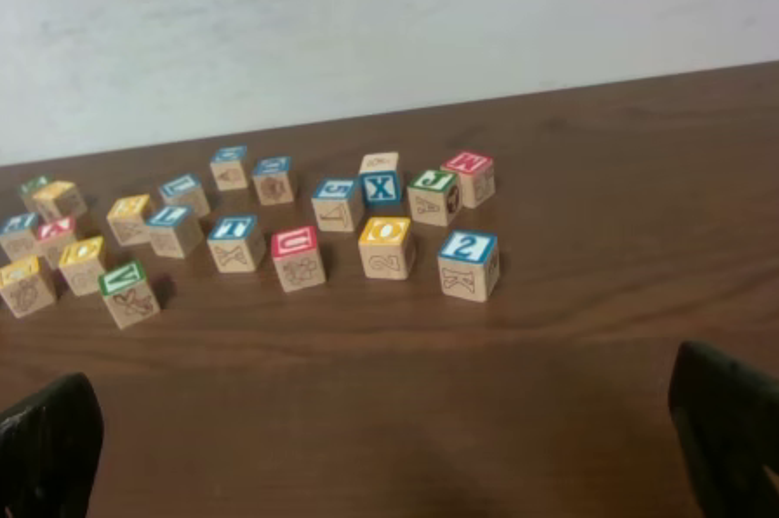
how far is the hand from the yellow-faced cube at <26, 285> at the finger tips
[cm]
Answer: 40.4 centimeters from the fingertips.
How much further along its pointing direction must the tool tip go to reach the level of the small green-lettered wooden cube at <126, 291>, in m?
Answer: Close to 0.245 meters.
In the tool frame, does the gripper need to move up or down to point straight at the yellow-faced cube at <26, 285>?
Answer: To aim directly at the yellow-faced cube at <26, 285>, the end effector must shift, in its own frame, down.
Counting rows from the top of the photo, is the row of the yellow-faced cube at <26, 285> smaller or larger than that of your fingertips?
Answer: The row number is smaller for the yellow-faced cube at <26, 285>.
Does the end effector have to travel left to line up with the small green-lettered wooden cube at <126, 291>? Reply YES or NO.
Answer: YES.
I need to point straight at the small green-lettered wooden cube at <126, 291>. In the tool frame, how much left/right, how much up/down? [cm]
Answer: Go 16.3 centimeters to the left and 13.9 centimeters down.
